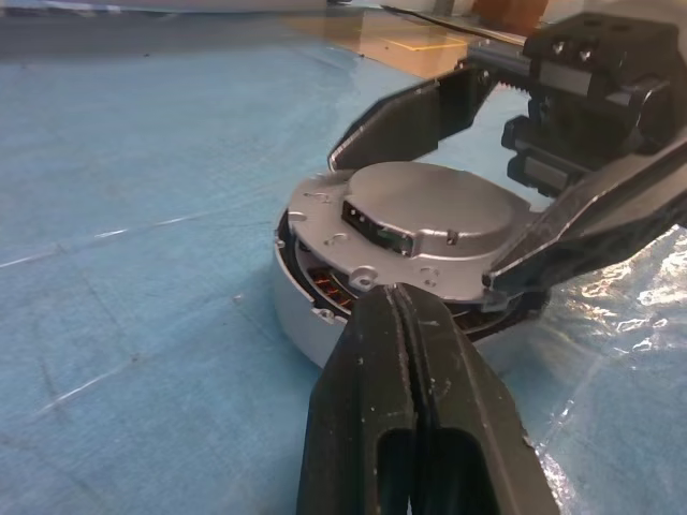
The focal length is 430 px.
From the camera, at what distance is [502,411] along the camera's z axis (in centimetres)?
6.3

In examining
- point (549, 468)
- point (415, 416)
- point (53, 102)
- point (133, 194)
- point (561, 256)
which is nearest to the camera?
point (415, 416)

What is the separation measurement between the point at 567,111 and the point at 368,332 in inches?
4.46

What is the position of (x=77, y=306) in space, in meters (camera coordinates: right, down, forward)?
(-0.093, 0.016, 0.145)

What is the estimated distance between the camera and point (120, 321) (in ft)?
0.467

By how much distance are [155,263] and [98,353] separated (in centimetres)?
4.6

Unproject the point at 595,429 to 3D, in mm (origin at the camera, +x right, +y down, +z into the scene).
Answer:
(81, 55, 137)

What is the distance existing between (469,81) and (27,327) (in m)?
0.177

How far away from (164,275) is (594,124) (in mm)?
160

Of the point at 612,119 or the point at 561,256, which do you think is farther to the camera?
the point at 612,119

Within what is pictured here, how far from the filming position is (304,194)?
0.141 m

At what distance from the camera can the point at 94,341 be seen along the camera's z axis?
134 millimetres

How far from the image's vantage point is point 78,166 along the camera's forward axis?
0.724 feet

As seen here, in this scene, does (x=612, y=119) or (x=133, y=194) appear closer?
(x=612, y=119)

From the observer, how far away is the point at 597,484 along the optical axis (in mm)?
122

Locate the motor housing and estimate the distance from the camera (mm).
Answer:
(310, 317), 120 mm

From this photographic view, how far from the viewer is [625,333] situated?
177 mm

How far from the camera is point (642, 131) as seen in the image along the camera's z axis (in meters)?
0.121
